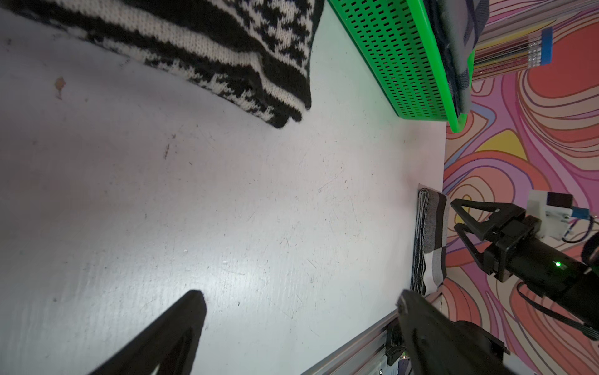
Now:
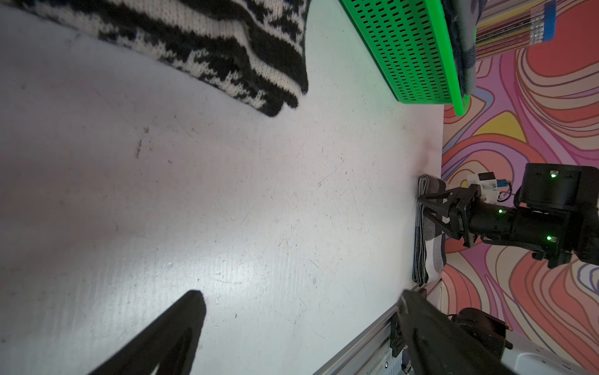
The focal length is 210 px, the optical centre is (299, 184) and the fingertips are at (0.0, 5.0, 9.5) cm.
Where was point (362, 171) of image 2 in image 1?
[361, 181]
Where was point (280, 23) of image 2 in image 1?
[288, 51]
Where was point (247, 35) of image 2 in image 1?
[261, 62]
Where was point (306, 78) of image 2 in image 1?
[309, 96]
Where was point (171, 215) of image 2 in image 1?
[189, 208]
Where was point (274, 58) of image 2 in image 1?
[282, 80]
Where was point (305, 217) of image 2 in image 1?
[306, 220]
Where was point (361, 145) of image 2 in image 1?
[361, 157]
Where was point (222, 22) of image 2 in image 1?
[241, 53]
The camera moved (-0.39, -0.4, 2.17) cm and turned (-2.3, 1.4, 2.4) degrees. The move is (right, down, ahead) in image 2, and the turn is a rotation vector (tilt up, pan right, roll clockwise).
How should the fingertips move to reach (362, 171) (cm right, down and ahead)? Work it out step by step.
In image 1: (361, 181)
Lens distortion: small
Corrected for the turn = (361, 181) rotated by (2.3, -1.4, -2.4) degrees = (355, 170)
Disparity in x = 355 − 362 = -7 px, too small to triangulate
Depth ≈ 30.4 cm
Right of the camera = (x − centre x) × depth ÷ focal length = (362 − 299) × 30.4 ÷ 210 = 9.1 cm
Down from the camera = (y − centre y) × depth ÷ focal length = (171 − 184) × 30.4 ÷ 210 = -1.9 cm
From the fingertips = (right, down, depth) − fingertips = (9.1, -1.9, 30.4) − (0.0, 5.0, 9.5) = (9.1, -6.9, 20.9) cm
If I closed now, would that point be between the fingertips? no
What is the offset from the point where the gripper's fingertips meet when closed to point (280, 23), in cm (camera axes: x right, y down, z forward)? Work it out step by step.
In image 1: (288, 51)
Lens distortion: small
Corrected for the turn = (288, 51) rotated by (2.3, -1.4, -2.4) degrees = (277, 39)
Disparity in y = 39 − 23 = 16 px
Pixels from centre = 39 − 184 = -145 px
Depth = (focal length × move down − pixels from centre × move ahead) ÷ disparity = (210 × (-0.4) − (-145) × 2.17) ÷ 16 = (-84 − (-314.65)) ÷ 16 = 230.65 ÷ 16 = 14.4 cm
Right of the camera ≈ -1.3 cm
Down from the camera ≈ -10.4 cm
From the fingertips = (right, down, depth) − fingertips = (-1.3, -10.4, 14.4) − (0.0, 5.0, 9.5) = (-1.3, -15.4, 4.9) cm
If I closed now, would that point be between the fingertips? no
